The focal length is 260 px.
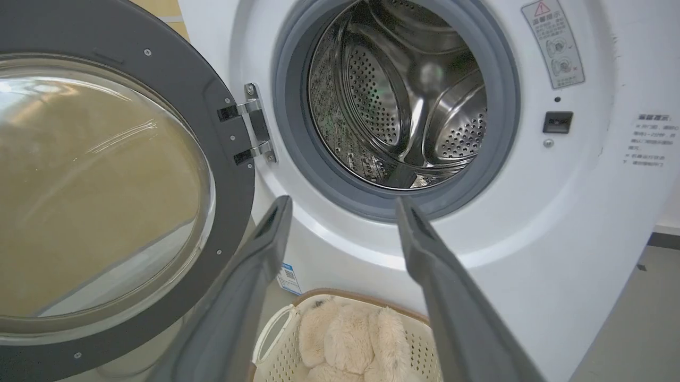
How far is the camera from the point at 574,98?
23.1cm

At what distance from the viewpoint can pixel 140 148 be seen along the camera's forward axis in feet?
1.104

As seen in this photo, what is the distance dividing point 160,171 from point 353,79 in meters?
0.528

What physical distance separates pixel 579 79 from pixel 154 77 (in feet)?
1.505

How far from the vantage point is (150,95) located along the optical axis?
1.065 feet

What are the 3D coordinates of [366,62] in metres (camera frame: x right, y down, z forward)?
(0.075, -0.330, 0.672)

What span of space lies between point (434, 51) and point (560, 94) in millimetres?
427

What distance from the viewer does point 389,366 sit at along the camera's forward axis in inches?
14.66

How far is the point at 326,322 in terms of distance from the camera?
485 millimetres

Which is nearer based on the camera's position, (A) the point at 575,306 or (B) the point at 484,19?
(B) the point at 484,19

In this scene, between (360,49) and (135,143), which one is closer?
(135,143)

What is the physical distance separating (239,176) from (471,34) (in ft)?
1.253

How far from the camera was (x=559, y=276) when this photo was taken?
0.302 metres

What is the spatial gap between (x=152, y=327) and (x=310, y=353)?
26.0 cm

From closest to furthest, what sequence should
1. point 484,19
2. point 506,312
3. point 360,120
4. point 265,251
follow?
1. point 265,251
2. point 484,19
3. point 506,312
4. point 360,120

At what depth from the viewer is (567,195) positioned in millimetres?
265

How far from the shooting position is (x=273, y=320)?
462 millimetres

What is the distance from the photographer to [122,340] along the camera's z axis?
1.153ft

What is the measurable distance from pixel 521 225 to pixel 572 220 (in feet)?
0.175

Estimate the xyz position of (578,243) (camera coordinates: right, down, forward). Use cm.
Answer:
(26.2, 5.9, 27.4)

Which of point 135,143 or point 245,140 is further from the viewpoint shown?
point 245,140

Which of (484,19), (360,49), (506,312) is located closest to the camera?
(484,19)

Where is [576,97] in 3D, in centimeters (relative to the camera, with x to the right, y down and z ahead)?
(21.9, -8.5, 23.0)
